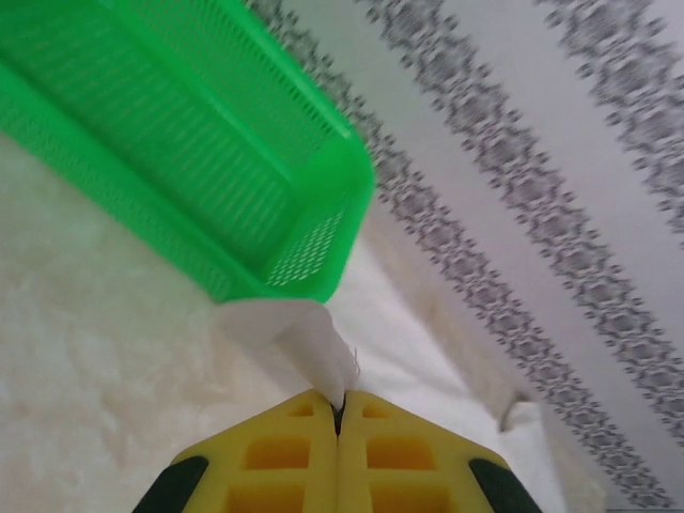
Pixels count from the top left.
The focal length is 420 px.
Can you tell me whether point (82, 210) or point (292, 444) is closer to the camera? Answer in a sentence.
Depth-wise, of point (82, 210) and point (292, 444), the nearer is point (292, 444).
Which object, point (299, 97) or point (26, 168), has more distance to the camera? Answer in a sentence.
When point (299, 97) and point (26, 168) are compared by camera distance, the farther is point (299, 97).
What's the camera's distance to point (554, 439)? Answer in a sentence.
The z-distance from the camera to point (554, 439) is 73.7 cm.
